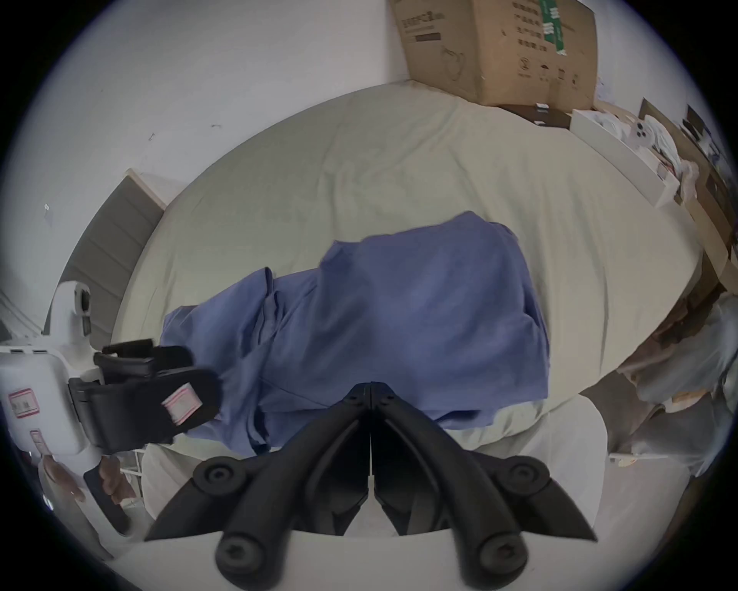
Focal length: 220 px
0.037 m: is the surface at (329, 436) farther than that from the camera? yes
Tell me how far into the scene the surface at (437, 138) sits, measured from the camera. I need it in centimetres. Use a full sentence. The range from the camera to the surface at (437, 138) is 30.3 cm.
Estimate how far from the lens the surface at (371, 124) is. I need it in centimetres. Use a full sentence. The camera sees the surface at (371, 124) at a depth of 39.9 cm.
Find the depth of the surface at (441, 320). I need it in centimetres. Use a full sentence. Seen from the camera, the surface at (441, 320) lies at a depth of 14.4 cm.
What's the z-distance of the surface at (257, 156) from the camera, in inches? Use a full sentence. In this image, the depth of the surface at (257, 156) is roughly 20.6 in.
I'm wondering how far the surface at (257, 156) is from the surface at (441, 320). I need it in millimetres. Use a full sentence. The direct distance between the surface at (441, 320) and the surface at (257, 156) works out to 704 mm.
